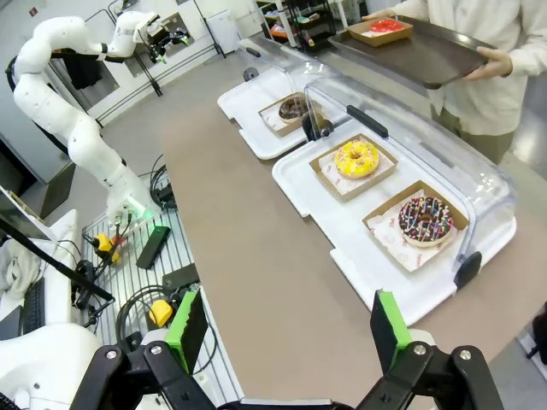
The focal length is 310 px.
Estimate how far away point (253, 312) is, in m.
0.526
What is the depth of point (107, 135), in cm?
361.7
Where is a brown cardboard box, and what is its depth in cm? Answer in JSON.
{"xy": [314, 162], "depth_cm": 65.8}
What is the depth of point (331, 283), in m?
0.510
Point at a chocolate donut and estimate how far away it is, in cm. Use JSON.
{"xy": [426, 221], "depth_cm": 47.0}
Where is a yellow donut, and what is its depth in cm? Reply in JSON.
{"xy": [355, 160], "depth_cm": 60.6}
